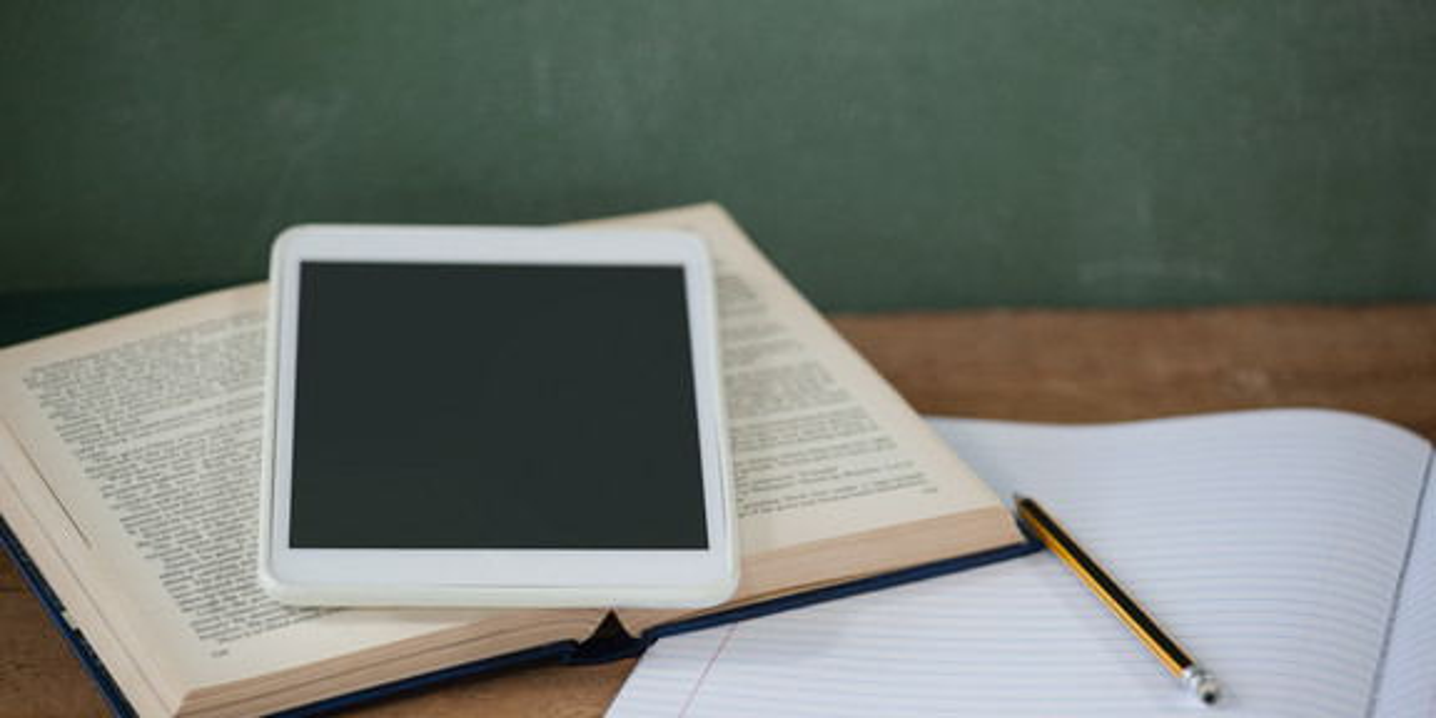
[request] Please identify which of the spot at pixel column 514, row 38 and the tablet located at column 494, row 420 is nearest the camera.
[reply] The tablet located at column 494, row 420
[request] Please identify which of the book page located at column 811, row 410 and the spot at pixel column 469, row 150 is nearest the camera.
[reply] The book page located at column 811, row 410
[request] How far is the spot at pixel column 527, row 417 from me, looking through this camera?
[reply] 64.8 cm
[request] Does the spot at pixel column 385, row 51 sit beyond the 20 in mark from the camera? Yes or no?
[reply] Yes
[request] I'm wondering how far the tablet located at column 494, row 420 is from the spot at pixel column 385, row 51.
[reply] 20.1 cm
